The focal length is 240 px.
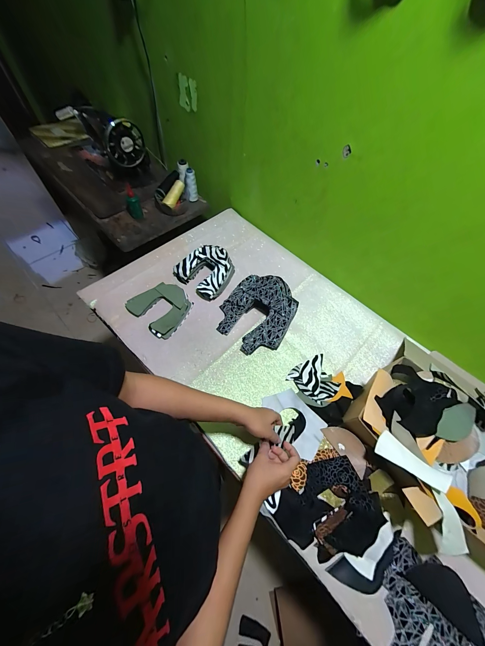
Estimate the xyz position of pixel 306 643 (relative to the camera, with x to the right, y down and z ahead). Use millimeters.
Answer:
(228, 1141, 844)

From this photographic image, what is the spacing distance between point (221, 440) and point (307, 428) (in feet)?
0.638

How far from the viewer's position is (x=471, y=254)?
1.616 ft

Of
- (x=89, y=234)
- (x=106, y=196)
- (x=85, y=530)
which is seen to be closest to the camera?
(x=85, y=530)

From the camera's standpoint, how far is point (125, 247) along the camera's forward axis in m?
0.803

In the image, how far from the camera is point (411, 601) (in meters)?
0.419

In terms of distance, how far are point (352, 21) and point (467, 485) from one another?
0.851 meters

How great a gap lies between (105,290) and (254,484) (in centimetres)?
63.6

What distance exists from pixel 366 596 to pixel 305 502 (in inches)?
6.87

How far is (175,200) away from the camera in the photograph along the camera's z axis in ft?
2.799

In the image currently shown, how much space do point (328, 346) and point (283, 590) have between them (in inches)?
40.85

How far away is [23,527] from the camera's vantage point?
14.2 cm

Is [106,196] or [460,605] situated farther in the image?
[106,196]

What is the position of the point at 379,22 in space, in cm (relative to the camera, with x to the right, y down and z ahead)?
(22.6, -49.7, 39.3)

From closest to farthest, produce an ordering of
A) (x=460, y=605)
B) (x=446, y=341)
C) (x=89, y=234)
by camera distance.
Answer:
(x=460, y=605)
(x=446, y=341)
(x=89, y=234)

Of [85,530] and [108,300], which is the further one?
[108,300]

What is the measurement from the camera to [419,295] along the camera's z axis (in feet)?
2.034

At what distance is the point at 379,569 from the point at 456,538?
0.152 m

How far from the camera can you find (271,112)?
25.95 inches

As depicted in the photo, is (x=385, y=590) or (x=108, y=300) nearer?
(x=385, y=590)

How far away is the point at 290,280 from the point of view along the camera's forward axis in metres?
0.777

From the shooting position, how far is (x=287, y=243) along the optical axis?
0.871 m

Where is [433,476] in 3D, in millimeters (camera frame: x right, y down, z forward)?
(331, 266, 410)
